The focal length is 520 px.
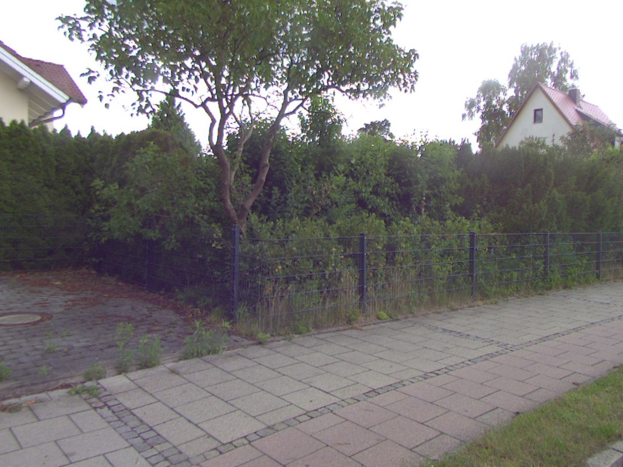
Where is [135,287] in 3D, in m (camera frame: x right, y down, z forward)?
(-2.84, 0.84, 8.37)

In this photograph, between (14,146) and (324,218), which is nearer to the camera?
(324,218)

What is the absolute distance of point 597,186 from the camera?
12.5 metres

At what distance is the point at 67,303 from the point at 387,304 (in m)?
4.28

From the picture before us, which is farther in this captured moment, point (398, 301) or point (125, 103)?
point (398, 301)

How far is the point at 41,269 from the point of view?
32.4 feet

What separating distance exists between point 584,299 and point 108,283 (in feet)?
26.3

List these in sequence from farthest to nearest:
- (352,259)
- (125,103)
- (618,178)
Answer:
(618,178) > (352,259) > (125,103)

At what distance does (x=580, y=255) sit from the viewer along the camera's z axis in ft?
35.4

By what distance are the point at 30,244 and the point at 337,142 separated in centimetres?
602

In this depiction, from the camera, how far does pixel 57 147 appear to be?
10148 millimetres

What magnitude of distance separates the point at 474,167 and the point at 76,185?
8260 millimetres

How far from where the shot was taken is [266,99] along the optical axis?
16.6ft

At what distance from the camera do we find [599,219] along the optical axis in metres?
12.1

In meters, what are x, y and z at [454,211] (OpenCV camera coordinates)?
(2.55, -0.38, 9.22)

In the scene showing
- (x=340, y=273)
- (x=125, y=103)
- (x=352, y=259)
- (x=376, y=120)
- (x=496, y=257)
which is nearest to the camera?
(x=125, y=103)

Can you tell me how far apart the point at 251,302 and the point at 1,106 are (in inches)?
449

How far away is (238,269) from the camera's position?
239 inches

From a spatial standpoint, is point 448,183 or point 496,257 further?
point 448,183

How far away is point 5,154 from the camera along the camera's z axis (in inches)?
371

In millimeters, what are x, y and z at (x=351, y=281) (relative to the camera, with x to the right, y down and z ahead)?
(536, 625, 6967)

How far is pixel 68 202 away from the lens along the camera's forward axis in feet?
33.4

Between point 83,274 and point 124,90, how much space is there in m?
5.82
